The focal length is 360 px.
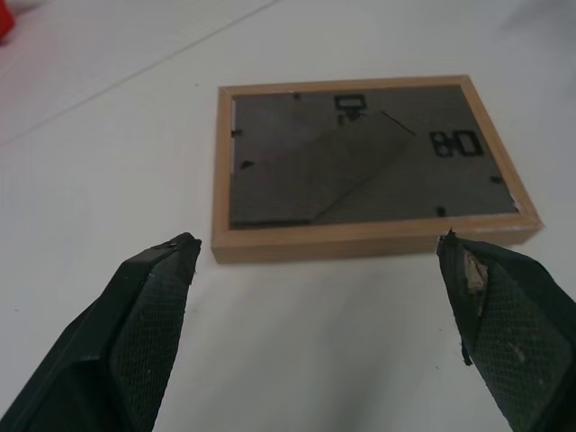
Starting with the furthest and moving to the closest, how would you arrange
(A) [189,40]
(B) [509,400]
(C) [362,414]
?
(A) [189,40]
(C) [362,414]
(B) [509,400]

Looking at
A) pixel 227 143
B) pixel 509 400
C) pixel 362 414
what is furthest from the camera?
pixel 227 143

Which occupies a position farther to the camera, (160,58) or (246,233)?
(160,58)

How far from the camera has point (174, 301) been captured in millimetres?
84

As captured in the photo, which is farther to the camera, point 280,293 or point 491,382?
point 280,293

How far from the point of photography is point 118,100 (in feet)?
0.821

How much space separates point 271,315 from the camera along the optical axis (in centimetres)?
17.1

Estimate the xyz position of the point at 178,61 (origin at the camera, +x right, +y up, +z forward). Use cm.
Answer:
(-8.4, 12.0, 27.0)

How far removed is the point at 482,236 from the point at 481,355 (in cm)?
11.2

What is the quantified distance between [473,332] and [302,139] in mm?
143

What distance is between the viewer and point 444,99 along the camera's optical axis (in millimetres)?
219

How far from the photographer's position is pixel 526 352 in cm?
6.5

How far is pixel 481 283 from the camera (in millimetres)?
80

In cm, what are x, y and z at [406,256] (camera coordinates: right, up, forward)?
(6.2, -2.0, 18.6)

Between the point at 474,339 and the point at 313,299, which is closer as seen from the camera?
the point at 474,339

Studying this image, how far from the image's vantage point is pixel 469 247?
0.085 m

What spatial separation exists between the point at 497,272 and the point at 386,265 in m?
0.110

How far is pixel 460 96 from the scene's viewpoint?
8.68 inches

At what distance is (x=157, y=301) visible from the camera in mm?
74

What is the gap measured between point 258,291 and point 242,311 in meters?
0.013

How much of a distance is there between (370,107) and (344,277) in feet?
0.344

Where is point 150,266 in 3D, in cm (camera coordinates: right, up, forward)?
(-2.9, -1.0, 7.5)

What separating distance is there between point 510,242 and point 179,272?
0.565 feet
